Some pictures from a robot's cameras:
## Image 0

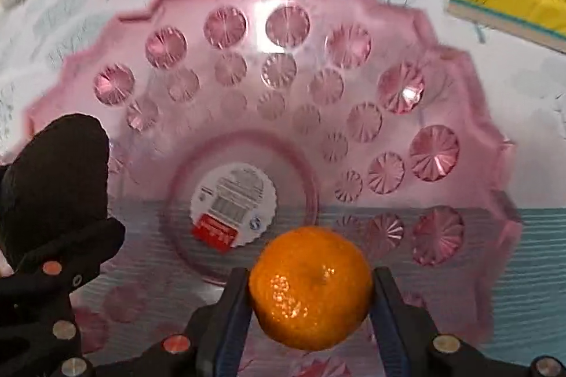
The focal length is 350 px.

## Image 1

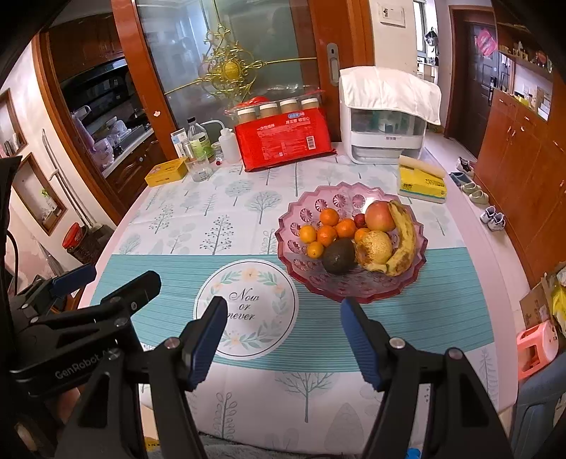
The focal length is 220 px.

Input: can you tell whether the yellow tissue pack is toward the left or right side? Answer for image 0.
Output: Right.
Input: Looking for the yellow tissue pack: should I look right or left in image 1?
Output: Left.
